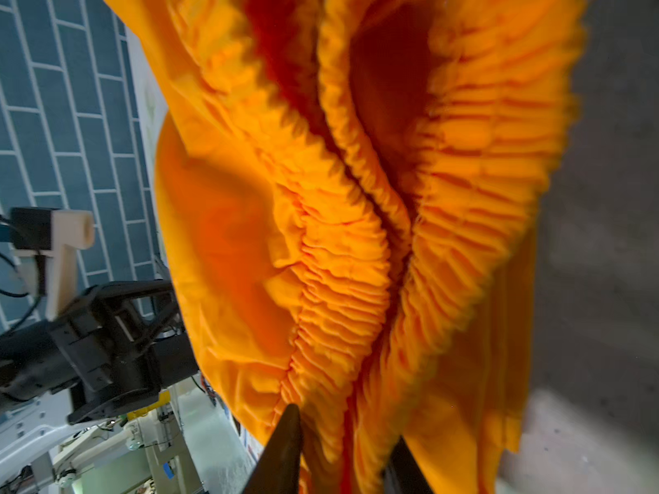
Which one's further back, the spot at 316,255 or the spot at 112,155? The spot at 112,155
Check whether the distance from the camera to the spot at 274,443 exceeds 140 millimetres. No
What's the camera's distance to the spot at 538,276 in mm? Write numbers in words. Ninety millimetres
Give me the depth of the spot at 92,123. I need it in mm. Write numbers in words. Five hundred twelve millimetres
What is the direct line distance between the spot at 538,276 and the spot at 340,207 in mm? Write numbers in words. Sixty-nine millimetres
